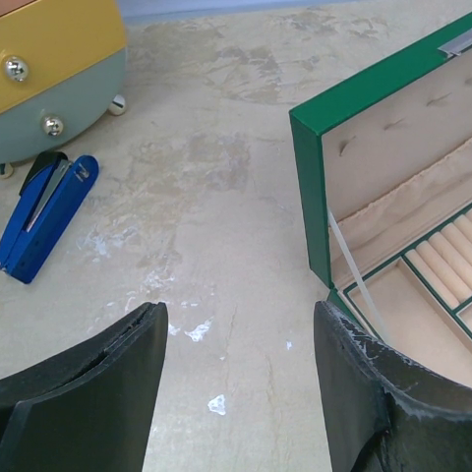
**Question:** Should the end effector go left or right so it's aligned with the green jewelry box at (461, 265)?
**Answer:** right

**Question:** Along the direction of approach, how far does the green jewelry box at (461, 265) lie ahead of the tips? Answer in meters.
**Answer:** 0.154

